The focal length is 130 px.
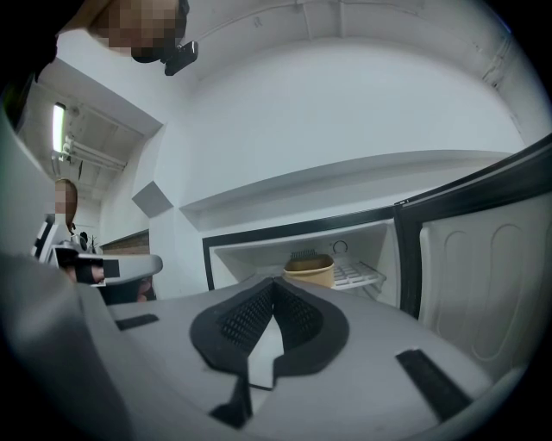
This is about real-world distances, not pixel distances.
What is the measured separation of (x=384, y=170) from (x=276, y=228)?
75.0 centimetres

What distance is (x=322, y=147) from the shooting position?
50.6cm

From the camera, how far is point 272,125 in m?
0.586

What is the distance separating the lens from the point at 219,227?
0.800 m

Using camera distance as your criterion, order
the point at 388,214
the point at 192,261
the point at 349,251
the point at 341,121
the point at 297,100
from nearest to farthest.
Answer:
the point at 388,214 → the point at 349,251 → the point at 341,121 → the point at 297,100 → the point at 192,261

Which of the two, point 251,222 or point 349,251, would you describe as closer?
point 349,251

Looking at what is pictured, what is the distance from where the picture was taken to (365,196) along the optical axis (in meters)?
0.604

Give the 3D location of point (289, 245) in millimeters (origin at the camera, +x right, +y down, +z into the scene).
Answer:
(43, 95, 428)

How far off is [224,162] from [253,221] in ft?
1.193

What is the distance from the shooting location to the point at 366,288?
29.7cm

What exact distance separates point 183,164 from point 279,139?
67.0cm

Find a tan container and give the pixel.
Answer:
(310, 269)

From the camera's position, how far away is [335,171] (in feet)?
1.907

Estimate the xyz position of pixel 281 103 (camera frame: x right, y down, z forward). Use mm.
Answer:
(29, -641, 594)

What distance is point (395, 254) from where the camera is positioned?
0.564 ft

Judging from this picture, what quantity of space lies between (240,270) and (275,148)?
52.6 centimetres

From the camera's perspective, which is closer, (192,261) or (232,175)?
(232,175)

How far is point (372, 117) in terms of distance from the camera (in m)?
0.457
